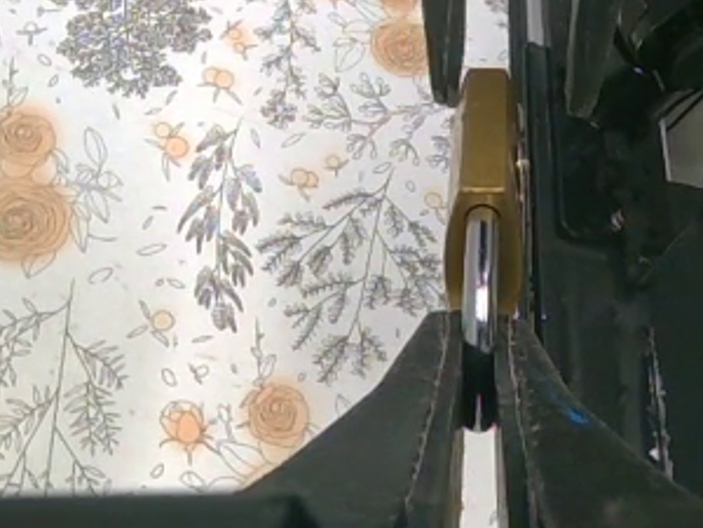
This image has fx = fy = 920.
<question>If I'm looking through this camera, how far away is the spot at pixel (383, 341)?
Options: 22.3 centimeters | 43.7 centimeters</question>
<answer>43.7 centimeters</answer>
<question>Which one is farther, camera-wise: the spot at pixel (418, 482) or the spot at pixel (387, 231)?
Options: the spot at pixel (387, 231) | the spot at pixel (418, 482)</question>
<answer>the spot at pixel (387, 231)</answer>
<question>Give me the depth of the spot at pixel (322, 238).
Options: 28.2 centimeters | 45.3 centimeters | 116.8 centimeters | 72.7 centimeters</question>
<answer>45.3 centimeters</answer>
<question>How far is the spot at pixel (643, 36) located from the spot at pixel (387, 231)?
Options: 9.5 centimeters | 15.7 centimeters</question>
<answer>15.7 centimeters</answer>
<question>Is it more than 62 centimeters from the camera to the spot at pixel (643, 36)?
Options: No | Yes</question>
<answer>No</answer>
